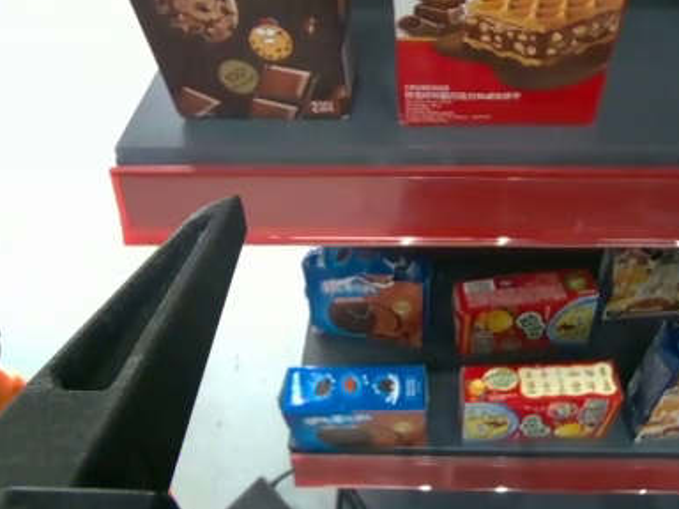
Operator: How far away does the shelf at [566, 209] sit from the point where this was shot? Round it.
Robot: 26 centimeters, roughly.
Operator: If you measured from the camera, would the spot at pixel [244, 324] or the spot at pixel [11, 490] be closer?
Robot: The spot at pixel [11, 490] is closer.
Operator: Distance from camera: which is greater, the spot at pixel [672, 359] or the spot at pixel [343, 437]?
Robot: The spot at pixel [343, 437] is the farther one.
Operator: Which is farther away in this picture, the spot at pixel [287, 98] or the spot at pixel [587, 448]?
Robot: That would be the spot at pixel [587, 448].
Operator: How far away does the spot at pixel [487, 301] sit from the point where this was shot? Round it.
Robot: It's roughly 55 centimeters from the lens.
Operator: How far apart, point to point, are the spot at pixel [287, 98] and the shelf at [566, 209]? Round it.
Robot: Estimated: 14 centimeters.
